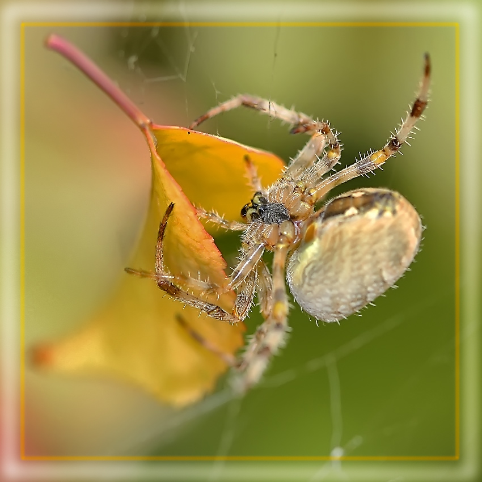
In camera coordinates, the spider at 305,237 has a depth of 53 mm.
